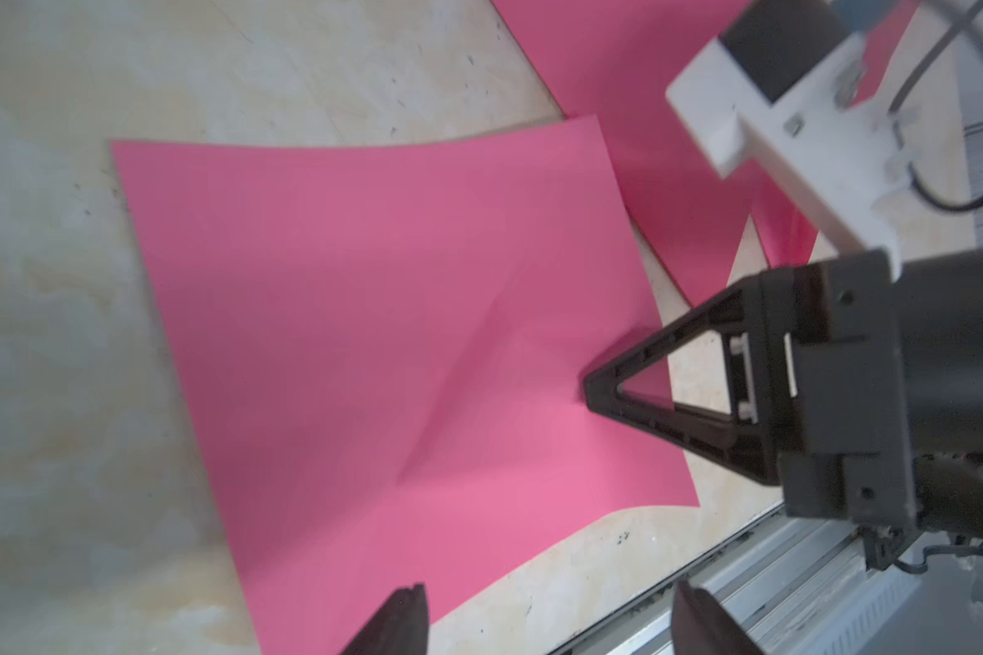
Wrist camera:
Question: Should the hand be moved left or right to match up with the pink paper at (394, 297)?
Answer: left

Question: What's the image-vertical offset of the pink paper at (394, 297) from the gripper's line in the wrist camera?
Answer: up 2.9 cm

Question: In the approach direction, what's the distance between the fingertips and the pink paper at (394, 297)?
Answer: around 10.4 cm

